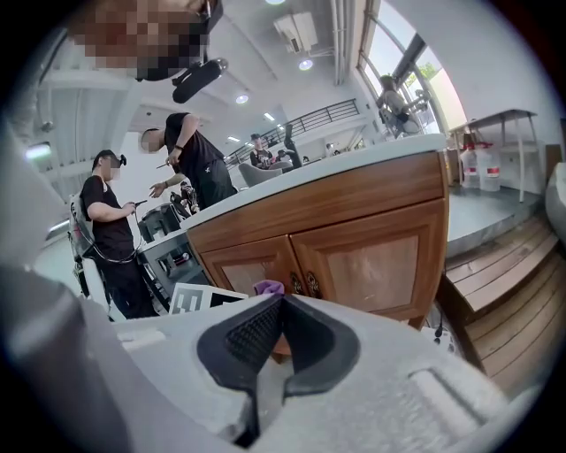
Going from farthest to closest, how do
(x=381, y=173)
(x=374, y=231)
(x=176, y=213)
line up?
(x=176, y=213)
(x=374, y=231)
(x=381, y=173)

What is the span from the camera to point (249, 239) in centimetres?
26.3

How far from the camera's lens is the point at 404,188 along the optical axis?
154 millimetres

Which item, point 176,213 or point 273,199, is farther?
point 176,213

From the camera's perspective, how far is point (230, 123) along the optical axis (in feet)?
16.32

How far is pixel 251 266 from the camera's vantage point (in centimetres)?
29.3

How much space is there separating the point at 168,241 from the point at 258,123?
668.7cm

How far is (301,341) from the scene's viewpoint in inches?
3.12

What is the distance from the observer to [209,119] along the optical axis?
4.48 meters

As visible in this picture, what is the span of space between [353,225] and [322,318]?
0.532 ft

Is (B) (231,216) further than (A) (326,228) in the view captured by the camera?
Yes

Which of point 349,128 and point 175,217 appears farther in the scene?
point 349,128

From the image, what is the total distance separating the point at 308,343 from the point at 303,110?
6999 millimetres

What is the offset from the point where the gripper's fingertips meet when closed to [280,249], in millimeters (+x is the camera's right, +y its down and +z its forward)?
(0, -11, 142)

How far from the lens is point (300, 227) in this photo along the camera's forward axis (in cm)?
22.4

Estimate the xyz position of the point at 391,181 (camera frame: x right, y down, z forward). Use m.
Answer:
(0.155, -0.065, 0.159)

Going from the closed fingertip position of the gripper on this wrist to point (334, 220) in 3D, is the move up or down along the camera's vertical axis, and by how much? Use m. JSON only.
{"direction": "up", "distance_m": 0.063}

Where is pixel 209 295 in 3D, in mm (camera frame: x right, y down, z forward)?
(-88, 80, 133)

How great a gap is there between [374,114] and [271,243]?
608.2 cm

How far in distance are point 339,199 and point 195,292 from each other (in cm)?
23.2

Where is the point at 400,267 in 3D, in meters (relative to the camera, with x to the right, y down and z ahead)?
(0.211, 0.075, 0.194)

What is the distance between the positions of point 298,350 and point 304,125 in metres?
6.80

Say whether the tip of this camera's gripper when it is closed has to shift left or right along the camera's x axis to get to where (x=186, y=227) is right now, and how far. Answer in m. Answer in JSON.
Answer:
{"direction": "left", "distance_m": 0.258}

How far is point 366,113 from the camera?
3.74 m

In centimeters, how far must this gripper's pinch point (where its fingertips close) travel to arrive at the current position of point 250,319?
4.0

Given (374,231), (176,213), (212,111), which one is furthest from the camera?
(212,111)

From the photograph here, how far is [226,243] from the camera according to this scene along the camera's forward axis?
28.7cm
